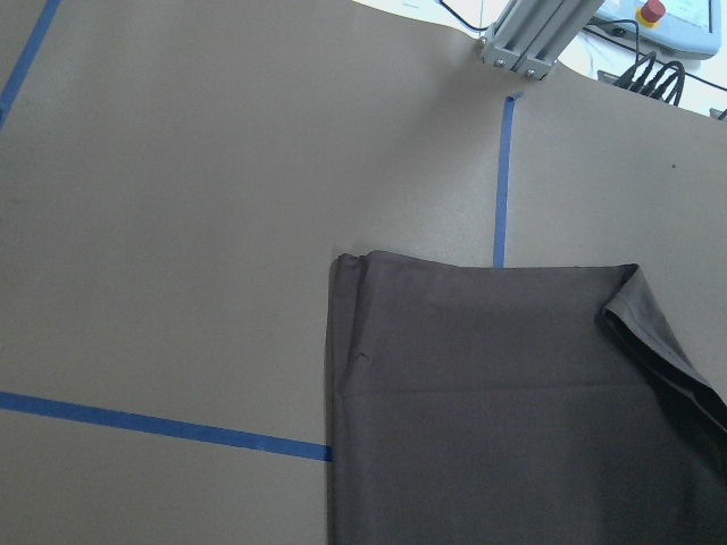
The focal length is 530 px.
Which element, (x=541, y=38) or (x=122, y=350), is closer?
(x=122, y=350)

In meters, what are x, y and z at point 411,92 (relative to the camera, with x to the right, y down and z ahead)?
(0.043, -0.167, 0.481)

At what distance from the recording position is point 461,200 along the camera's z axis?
0.458 m

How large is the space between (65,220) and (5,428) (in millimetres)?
142

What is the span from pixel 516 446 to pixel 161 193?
32.6 cm

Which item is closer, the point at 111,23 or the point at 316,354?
the point at 316,354

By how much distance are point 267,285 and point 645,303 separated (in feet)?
1.090

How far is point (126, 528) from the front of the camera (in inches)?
12.66

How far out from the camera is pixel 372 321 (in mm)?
400

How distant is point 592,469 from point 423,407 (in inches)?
5.63

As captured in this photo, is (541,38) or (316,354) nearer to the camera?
(316,354)

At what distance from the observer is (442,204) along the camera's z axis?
0.452 m

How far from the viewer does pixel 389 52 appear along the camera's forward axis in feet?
1.608

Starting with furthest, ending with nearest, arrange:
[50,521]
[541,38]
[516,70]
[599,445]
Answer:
[516,70]
[541,38]
[599,445]
[50,521]

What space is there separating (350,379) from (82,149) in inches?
10.27

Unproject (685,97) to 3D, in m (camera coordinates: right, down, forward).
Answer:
(0.427, -0.237, 0.699)

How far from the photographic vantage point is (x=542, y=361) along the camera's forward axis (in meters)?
0.425

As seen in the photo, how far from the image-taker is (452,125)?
48.1cm

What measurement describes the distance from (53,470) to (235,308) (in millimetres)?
149

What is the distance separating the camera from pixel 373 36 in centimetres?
49.1

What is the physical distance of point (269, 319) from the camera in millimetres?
384

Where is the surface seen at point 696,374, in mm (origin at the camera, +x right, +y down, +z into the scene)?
(286, 85, 453)

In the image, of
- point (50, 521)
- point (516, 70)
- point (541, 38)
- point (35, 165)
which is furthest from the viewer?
point (516, 70)
